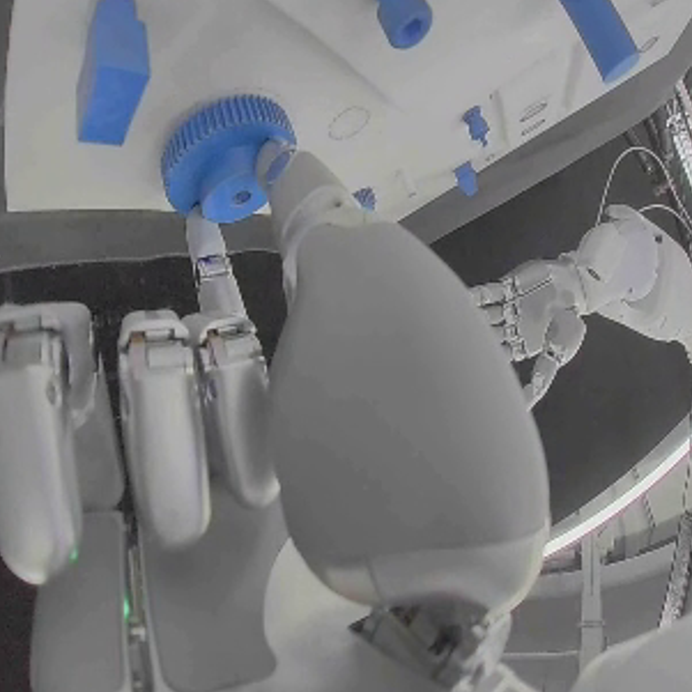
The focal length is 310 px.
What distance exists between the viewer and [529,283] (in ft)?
1.04

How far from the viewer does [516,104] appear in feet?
0.58

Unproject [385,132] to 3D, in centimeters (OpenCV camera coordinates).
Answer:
(2.6, -10.1, 16.7)

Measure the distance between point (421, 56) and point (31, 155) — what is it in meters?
0.15

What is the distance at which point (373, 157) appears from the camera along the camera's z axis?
193mm

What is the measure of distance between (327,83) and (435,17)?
0.05 metres

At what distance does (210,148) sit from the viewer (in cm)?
9.7

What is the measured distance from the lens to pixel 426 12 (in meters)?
0.06

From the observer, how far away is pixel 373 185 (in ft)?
0.79

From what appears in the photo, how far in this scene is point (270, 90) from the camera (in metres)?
0.10

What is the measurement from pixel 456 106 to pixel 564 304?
0.782 ft

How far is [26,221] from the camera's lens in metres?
0.09

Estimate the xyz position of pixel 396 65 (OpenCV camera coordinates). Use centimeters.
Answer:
(2.3, -8.6, 10.0)

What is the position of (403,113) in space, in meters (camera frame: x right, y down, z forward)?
(0.036, -0.103, 0.154)

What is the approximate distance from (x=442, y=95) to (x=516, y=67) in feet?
0.18

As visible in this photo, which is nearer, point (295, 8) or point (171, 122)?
point (295, 8)

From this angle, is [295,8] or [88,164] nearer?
[295,8]

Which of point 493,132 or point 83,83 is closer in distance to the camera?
point 83,83

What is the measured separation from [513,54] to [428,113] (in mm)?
60

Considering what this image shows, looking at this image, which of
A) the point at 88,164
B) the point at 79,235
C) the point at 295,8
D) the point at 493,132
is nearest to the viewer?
the point at 295,8

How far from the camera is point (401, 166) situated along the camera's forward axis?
9.00 inches

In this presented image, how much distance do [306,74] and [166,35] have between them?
5.6 centimetres

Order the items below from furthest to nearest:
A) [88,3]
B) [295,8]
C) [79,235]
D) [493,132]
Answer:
[493,132]
[79,235]
[295,8]
[88,3]
